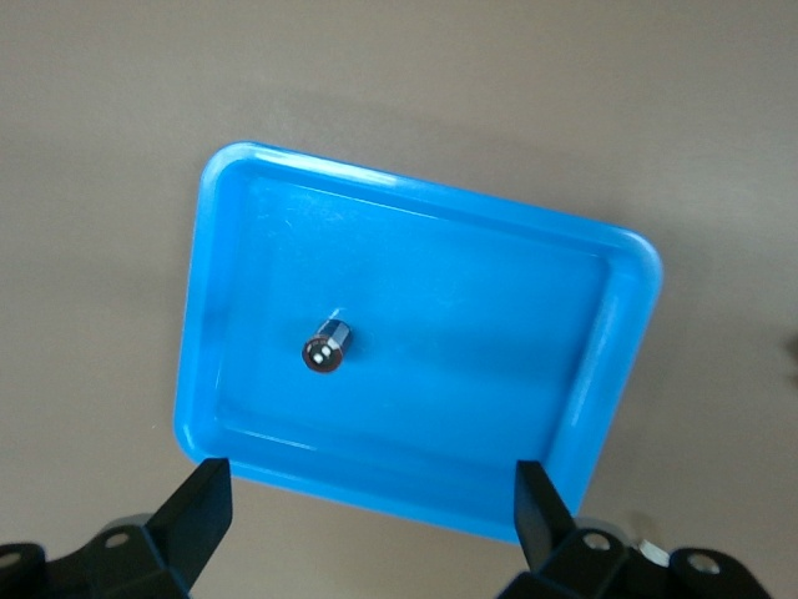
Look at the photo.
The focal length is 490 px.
**Question:** Checking: how far is the blue tray seen at 473,325 from my camera right now?
**Answer:** About 38.3 centimeters

**Question:** Measured side to side, is the blue tray seen at 473,325 larger than 64 centimeters? (Y/N)
**Answer:** N

